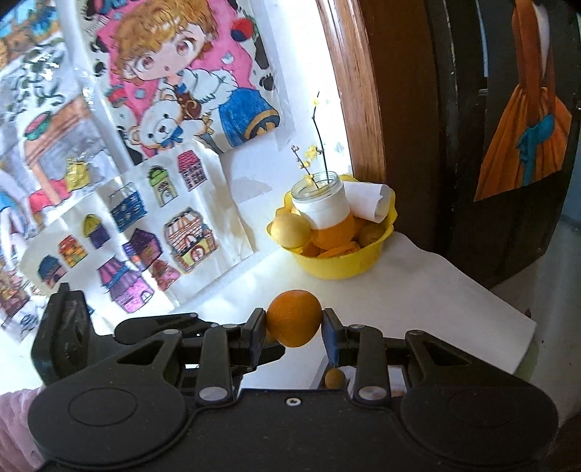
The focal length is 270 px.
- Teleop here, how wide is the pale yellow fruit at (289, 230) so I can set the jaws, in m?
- 0.063 metres.
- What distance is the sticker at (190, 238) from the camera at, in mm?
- 436 millimetres.
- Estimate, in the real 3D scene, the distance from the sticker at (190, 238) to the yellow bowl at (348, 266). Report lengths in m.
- 0.266 metres.
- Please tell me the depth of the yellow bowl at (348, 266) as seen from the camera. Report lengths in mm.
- 436 millimetres.
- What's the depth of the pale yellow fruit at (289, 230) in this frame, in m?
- 0.410 metres.
